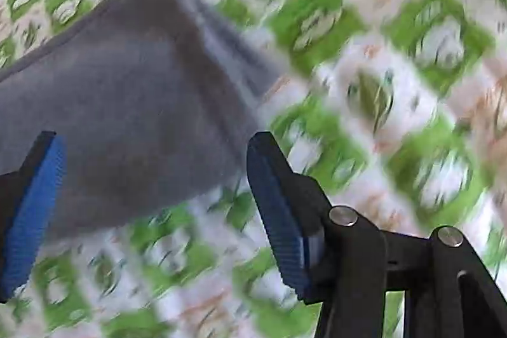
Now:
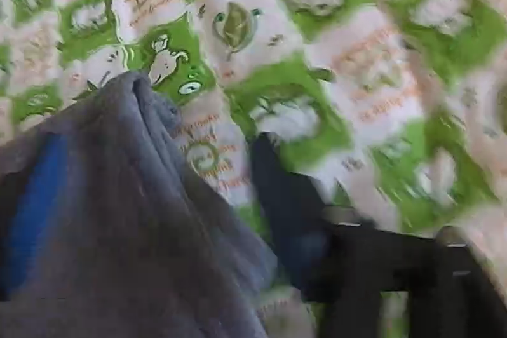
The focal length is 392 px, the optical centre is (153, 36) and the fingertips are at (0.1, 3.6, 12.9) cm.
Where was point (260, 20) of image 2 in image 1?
out of view
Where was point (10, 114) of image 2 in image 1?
[45, 9]
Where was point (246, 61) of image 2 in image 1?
out of view
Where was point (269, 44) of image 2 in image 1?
out of view
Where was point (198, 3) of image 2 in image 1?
out of view
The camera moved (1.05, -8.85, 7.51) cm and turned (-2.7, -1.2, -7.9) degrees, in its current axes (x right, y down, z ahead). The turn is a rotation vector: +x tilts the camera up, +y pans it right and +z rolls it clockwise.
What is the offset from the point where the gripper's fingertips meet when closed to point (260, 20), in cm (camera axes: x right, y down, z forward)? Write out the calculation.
Match in image 1: out of view, so can't triangulate
Estimated depth ≈ 16.6 cm
Right of the camera = (x - centre x) · depth / focal length = (260 - 153) · 16.6 / 392 = 4.5 cm
Down from the camera = (y - centre y) · depth / focal length = (20 - 36) · 16.6 / 392 = -0.7 cm
From the fingertips = (right, down, depth) - fingertips = (4.5, -0.7, 16.6) - (0.1, 3.6, 12.9) = (4.4, -4.3, 3.7) cm
Would closing now pinch that exact spot? no
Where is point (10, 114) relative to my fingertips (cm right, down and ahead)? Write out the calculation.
Match in image 1: (45, 9)
Lens distortion: small
Corrected for the turn = (45, 9) rotated by (2.7, 1.2, 7.9) degrees = (59, -23)
Disparity in y = -23 - 114 = -137 px
Pixels from centre = -23 - 36 = -59 px
Depth = (focal length · move down - pixels from centre · move ahead) / disparity = (392 · (-8.85) - (-59) · 7.51) / (-137) = (-3469.2 - (-443.09)) / (-137) = -3026.11 / (-137) = 22.1 cm
Right of the camera ≈ -8.6 cm
Down from the camera ≈ 4.7 cm
From the fingertips = (right, down, depth) - fingertips = (-8.6, 4.7, 22.1) - (0.1, 3.6, 12.9) = (-8.7, 1.1, 9.2) cm
Would closing now pinch that exact spot? no
